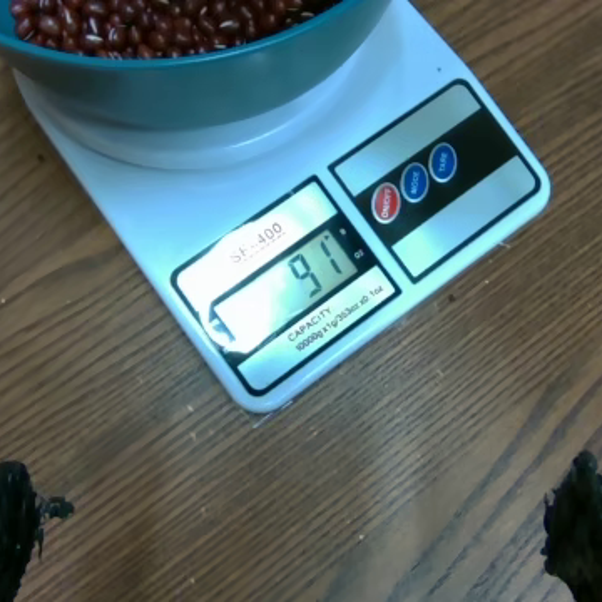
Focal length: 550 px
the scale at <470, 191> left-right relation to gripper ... right
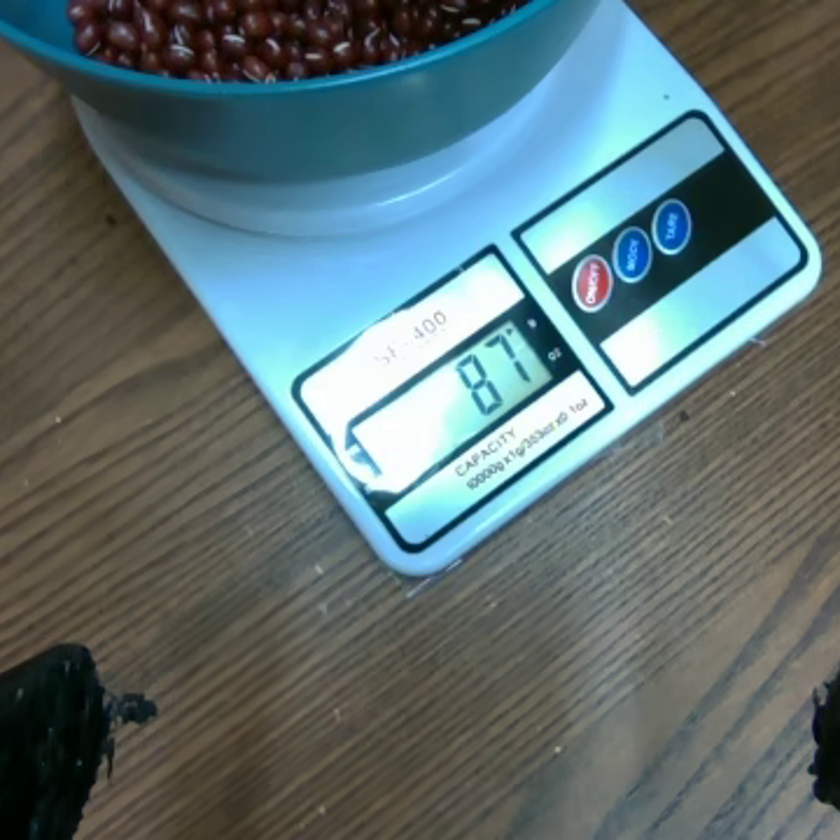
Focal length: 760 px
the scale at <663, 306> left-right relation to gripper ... right
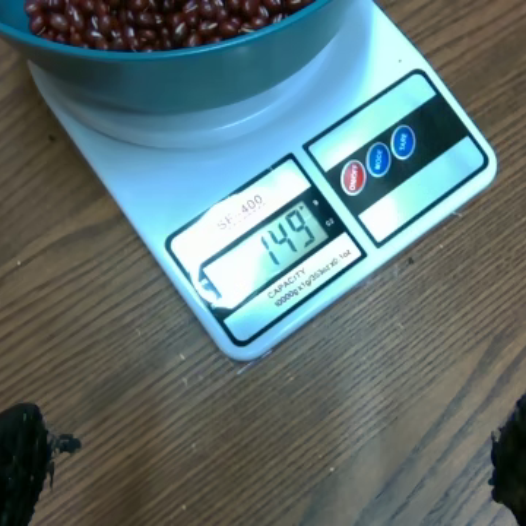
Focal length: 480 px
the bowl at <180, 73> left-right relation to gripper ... left
